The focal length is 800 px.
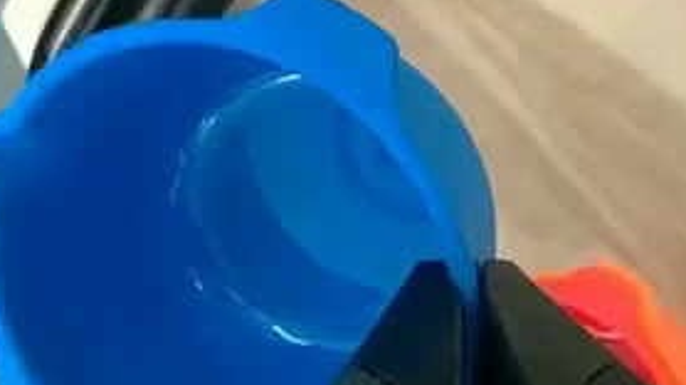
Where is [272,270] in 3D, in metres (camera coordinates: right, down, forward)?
(-0.012, 0.014, 0.145)

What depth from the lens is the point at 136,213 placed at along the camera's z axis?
139 mm

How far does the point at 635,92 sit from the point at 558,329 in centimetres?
18.4

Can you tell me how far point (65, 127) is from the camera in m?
0.12

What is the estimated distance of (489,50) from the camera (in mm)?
284

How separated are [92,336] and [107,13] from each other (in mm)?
309

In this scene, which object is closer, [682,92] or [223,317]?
[223,317]

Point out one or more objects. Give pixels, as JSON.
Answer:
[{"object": "red cup", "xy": [637, 331]}]

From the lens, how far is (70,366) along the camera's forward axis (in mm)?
127

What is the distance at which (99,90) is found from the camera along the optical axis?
120 mm

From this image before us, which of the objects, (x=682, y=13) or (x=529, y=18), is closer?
(x=682, y=13)

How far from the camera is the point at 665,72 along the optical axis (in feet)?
0.79

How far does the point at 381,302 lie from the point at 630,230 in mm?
133

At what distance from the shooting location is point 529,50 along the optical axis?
27.3cm

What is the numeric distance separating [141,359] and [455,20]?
7.84 inches

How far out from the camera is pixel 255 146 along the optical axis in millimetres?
140

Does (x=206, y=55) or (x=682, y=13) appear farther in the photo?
(x=682, y=13)

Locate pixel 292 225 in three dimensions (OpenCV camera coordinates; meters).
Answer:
(-0.009, 0.006, 0.143)
